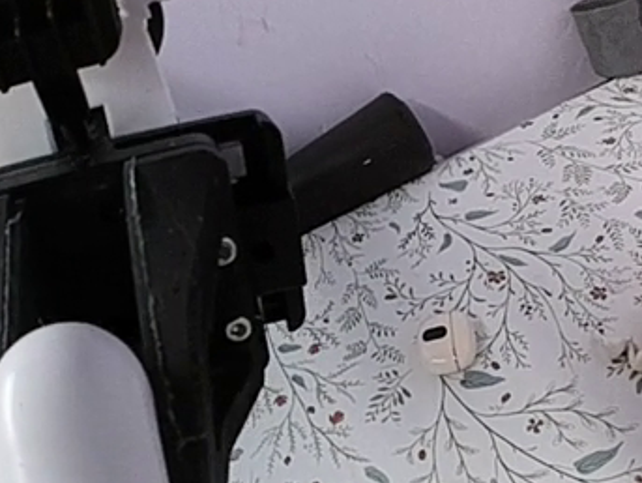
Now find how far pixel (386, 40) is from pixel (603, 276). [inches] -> 13.8
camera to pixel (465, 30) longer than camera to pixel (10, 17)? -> yes
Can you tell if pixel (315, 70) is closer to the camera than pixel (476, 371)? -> no
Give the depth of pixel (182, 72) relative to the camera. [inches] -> 25.0
